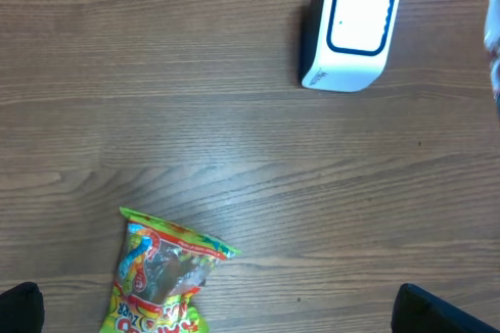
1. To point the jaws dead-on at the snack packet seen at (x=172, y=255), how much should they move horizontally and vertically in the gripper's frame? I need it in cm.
Left: 4.6 centimetres, then down: 16.1 centimetres.
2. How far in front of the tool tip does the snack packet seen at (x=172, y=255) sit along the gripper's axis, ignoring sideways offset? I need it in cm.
22.6 centimetres.
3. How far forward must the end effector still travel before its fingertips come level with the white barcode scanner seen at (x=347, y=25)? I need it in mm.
347 millimetres.
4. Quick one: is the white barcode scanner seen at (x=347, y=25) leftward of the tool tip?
No.
